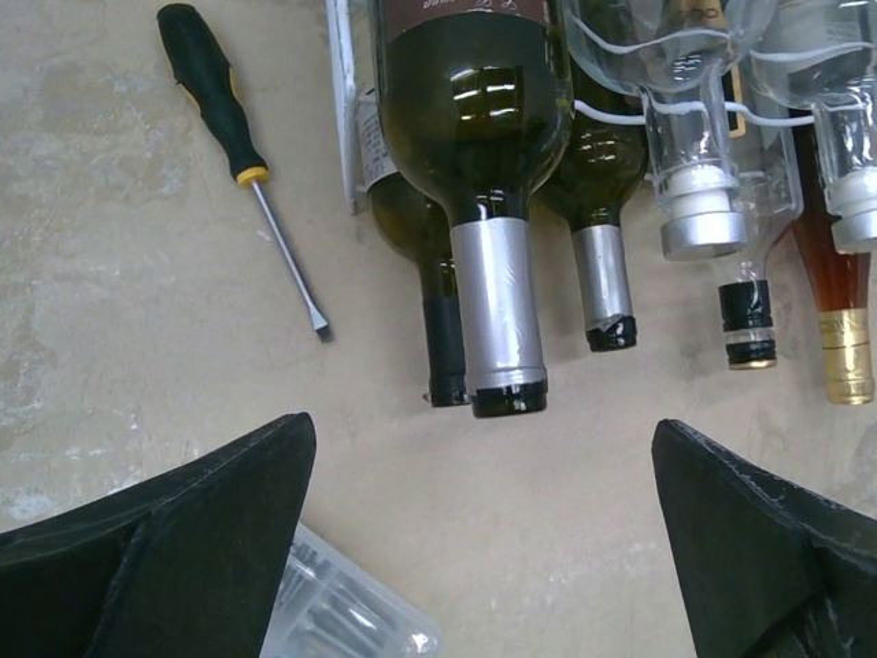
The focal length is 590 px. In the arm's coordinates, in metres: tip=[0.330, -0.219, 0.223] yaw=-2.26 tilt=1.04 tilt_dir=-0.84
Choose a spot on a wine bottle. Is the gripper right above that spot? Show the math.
Wine bottle: at (836, 273)
Spot straight below the gripper: (404, 436)
Error right in the picture ≈ 0.272 m
Error up in the picture ≈ 0.107 m
Picture right, in the arm's axes = (cos(yaw), sin(yaw)) = (cos(-2.26), sin(-2.26)) = (-0.636, -0.772)
Picture up, in the arm's axes = (-sin(yaw), cos(yaw)) = (0.772, -0.636)
Move = error right × picture right + error up × picture up = 0.272 × (-0.636, -0.772) + 0.107 × (0.772, -0.636) = (-0.090, -0.278) m
Target = tip + move = (0.330, -0.219) + (-0.090, -0.278) = (0.240, -0.497) m
Distance to move = √((-0.090)² + (-0.278)²) = 0.292 m
Lined up (within 0.02 m)? 0.292 ≥ 0.02, so no
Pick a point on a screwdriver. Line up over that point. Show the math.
Screwdriver: at (199, 62)
Spot straight below the gripper: (404, 436)
Error right in the picture ≈ -0.121 m
Error up in the picture ≈ 0.196 m
Picture right, in the arm's axes = (cos(yaw), sin(yaw)) = (cos(-2.26), sin(-2.26)) = (-0.636, -0.772)
Picture up, in the arm's axes = (-sin(yaw), cos(yaw)) = (0.772, -0.636)
Move = error right × picture right + error up × picture up = -0.121 × (-0.636, -0.772) + 0.196 × (0.772, -0.636) = (0.228, -0.031) m
Target = tip + move = (0.330, -0.219) + (0.228, -0.031) = (0.558, -0.250) m
Distance to move = √(0.228² + (-0.031)²) = 0.230 m
Lined up before moving (within 0.02 m)? 0.230 ≥ 0.02, so no
